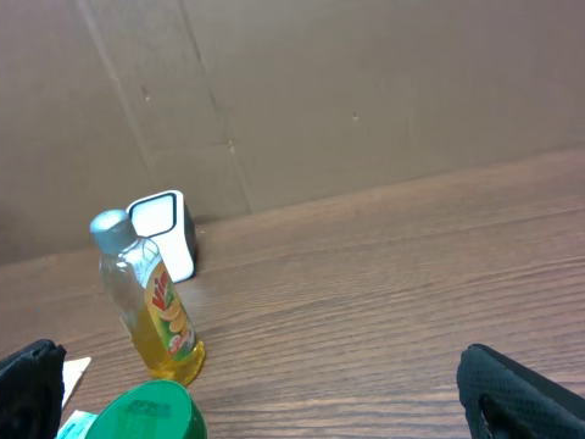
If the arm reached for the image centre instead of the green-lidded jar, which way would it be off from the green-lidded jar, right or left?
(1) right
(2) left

(1) right

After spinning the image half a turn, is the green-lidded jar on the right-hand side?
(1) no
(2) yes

(2) yes

